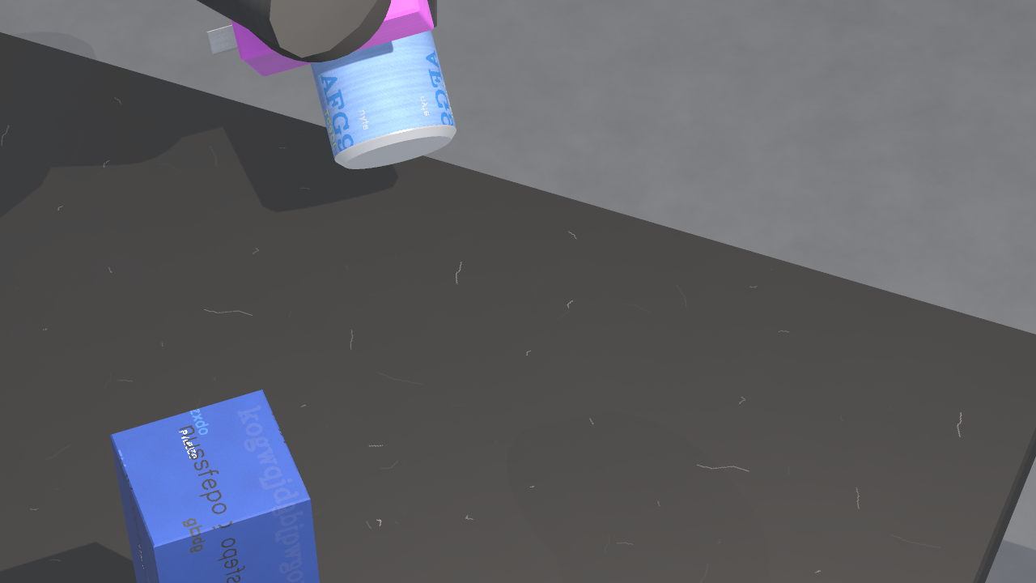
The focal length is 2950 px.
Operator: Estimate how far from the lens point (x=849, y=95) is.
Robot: About 2.66 m
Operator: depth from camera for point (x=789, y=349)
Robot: About 1.61 m
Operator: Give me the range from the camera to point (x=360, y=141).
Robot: About 1.53 m
